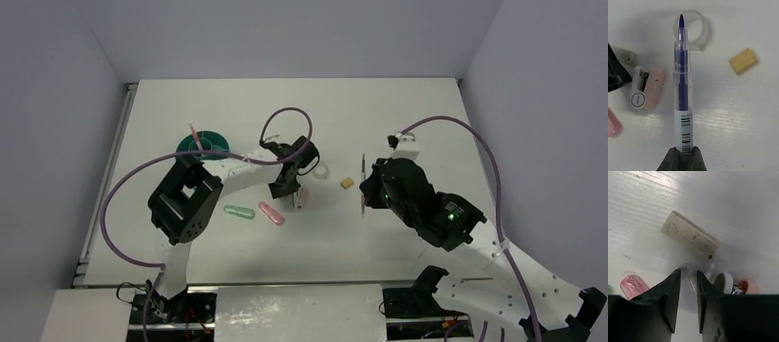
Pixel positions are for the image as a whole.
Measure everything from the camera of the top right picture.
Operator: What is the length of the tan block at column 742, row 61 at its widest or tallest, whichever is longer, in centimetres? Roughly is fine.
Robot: Maybe 4 centimetres.
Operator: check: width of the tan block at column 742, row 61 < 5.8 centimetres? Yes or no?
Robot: Yes
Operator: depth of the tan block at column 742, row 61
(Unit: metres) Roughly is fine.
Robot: Maybe 0.34 metres.
